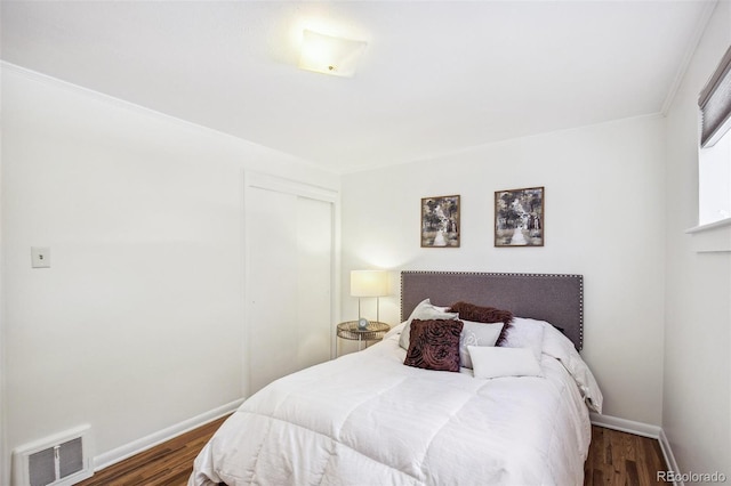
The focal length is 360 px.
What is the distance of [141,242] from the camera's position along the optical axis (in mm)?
2480

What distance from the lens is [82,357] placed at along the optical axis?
2.20m

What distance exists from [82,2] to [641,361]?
12.5 feet

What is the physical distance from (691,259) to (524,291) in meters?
1.22

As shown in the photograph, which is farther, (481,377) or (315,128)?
(315,128)

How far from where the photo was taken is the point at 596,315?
9.02 feet

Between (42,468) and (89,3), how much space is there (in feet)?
7.78

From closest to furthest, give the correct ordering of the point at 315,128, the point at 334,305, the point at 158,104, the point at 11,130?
the point at 11,130 < the point at 158,104 < the point at 315,128 < the point at 334,305

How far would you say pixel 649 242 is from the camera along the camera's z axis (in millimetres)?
2588

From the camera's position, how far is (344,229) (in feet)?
13.8

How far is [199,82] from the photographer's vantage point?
84.1 inches

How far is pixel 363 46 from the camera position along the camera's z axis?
170cm

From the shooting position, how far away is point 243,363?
3.16 metres

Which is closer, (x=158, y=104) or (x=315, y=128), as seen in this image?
(x=158, y=104)

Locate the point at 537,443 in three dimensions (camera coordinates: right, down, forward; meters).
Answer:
(0.68, 0.80, 1.44)

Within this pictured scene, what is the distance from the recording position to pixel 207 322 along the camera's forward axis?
113 inches

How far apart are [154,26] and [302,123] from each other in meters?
1.24

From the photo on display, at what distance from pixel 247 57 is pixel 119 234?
1.44m

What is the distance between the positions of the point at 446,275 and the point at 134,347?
253 centimetres

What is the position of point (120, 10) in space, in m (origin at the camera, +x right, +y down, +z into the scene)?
(-1.03, -0.97, 1.52)

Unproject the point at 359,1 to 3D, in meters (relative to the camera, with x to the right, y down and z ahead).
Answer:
(-0.03, -0.96, 1.45)

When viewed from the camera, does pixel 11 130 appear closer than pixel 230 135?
Yes

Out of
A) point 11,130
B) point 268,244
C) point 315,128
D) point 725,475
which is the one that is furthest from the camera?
point 268,244
